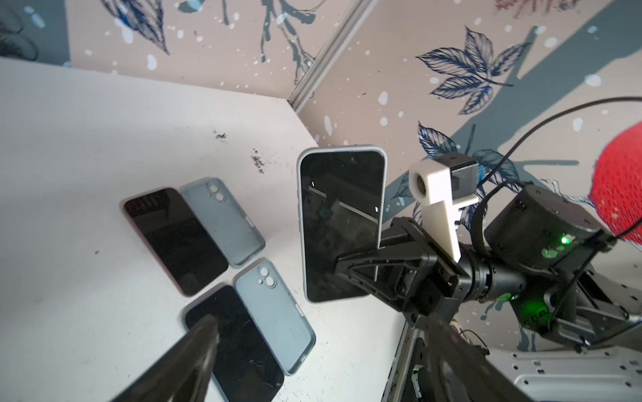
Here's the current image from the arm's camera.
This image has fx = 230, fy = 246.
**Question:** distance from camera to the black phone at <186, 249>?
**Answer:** 31.3 cm

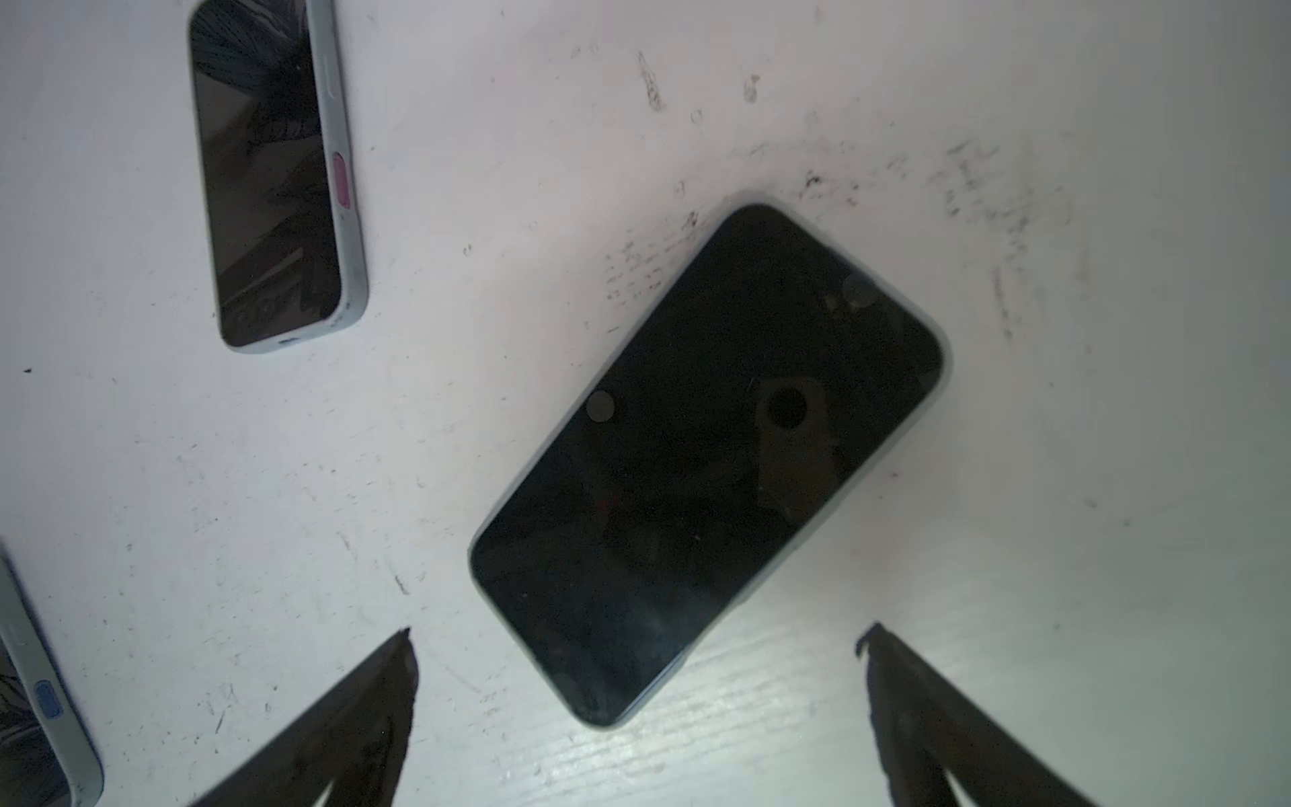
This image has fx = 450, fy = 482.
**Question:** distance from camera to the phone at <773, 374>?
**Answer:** 12.8 cm

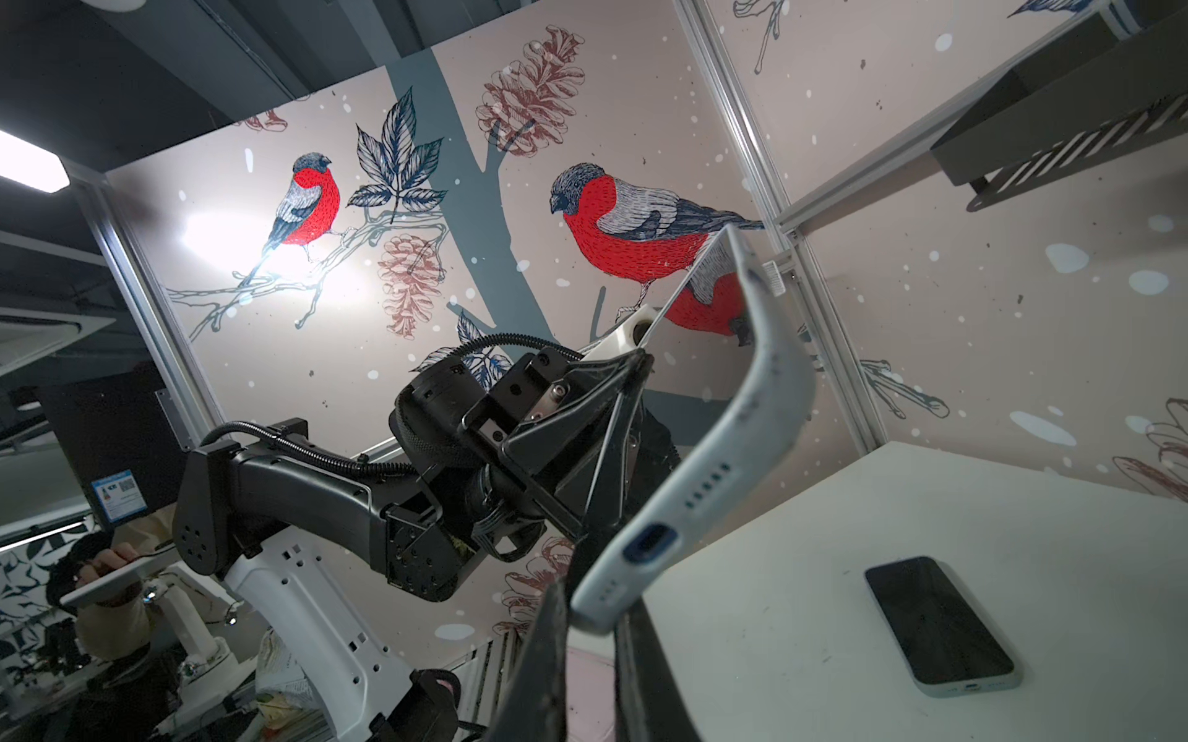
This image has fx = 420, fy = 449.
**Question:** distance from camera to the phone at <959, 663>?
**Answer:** 35.0 cm

